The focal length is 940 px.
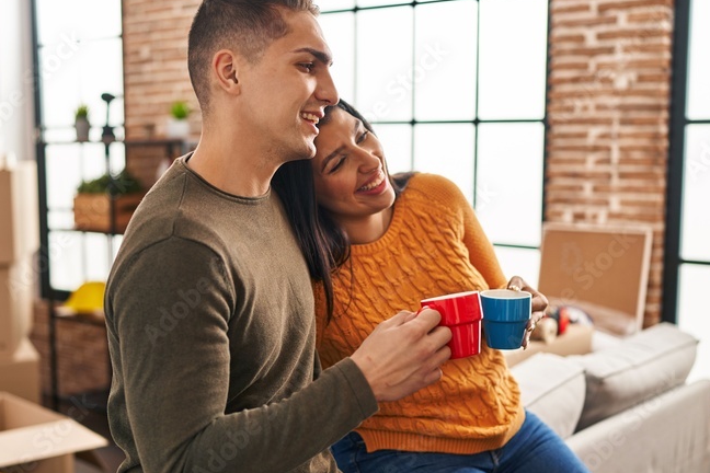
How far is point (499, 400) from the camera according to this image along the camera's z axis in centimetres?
168

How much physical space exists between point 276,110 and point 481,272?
0.67 metres

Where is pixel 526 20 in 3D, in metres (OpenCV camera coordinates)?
(0.74, -0.93, 4.13)

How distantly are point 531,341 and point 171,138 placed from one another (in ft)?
8.36

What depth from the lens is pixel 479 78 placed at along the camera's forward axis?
430 cm

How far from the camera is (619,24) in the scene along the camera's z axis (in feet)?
12.3

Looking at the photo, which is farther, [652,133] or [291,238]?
[652,133]

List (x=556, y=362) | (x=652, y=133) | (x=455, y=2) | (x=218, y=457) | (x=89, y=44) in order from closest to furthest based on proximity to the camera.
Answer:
(x=218, y=457)
(x=556, y=362)
(x=652, y=133)
(x=455, y=2)
(x=89, y=44)

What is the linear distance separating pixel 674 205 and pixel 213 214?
2879mm

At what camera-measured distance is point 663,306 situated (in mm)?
3802

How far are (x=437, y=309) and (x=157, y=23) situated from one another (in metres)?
4.37

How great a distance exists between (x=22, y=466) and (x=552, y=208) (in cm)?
234

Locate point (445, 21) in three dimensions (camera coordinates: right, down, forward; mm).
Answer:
(414, -990, 4397)

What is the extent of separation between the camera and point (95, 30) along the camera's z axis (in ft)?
18.9

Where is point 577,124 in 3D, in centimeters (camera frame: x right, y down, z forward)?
(90, -45, 388)

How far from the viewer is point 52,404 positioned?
554 centimetres

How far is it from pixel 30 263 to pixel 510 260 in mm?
3324

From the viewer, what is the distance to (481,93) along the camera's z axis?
4294mm

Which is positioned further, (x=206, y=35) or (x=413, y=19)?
(x=413, y=19)

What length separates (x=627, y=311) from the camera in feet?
12.1

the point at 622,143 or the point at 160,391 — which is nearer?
the point at 160,391

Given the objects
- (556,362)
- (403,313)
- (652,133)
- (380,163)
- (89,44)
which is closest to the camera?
(403,313)

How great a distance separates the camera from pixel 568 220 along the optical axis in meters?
3.95
